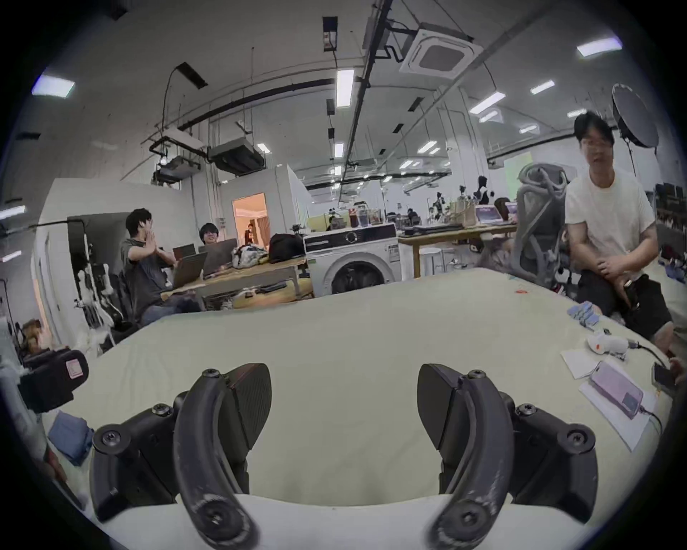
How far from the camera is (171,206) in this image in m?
3.992

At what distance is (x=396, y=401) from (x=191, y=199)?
6709 millimetres

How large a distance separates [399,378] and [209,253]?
1.452 meters

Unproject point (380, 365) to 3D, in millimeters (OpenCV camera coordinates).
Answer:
(80, 196, 410)

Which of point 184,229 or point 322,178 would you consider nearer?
point 184,229

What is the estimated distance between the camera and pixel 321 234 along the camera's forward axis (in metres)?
1.211

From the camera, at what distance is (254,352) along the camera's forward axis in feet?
1.757

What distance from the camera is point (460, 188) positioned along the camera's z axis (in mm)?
4314

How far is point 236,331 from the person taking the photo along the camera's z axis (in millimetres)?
701

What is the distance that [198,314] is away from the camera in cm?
96.8

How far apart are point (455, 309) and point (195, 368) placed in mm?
815

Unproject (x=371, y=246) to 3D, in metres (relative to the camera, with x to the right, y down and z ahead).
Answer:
(0.175, -0.175, 1.227)

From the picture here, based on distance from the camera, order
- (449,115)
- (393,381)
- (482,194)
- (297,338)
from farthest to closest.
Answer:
(449,115) → (482,194) → (297,338) → (393,381)

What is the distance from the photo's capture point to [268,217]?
18.801 ft

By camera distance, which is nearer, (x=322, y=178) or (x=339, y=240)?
(x=339, y=240)

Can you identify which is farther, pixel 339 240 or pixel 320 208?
pixel 320 208

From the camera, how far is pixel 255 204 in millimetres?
5701

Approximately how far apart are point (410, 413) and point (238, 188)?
6.705 meters

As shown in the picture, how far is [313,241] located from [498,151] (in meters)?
9.714

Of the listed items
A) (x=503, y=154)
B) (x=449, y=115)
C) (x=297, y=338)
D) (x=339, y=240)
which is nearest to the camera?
(x=297, y=338)

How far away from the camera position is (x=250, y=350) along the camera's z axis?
21.74 inches

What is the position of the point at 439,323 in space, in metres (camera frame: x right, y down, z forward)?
(0.272, 0.137, 0.526)

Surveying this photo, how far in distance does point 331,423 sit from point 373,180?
8338 mm
